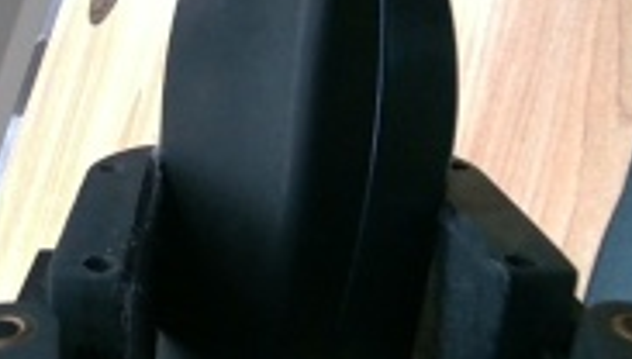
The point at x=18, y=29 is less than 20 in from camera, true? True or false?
False.
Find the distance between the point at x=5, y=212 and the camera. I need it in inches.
20.6 in.
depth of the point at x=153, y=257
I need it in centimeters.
8.5 cm.
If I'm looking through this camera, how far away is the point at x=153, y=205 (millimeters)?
88 mm.
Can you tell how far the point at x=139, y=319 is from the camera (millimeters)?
77 mm.
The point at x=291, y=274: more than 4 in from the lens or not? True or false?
False.
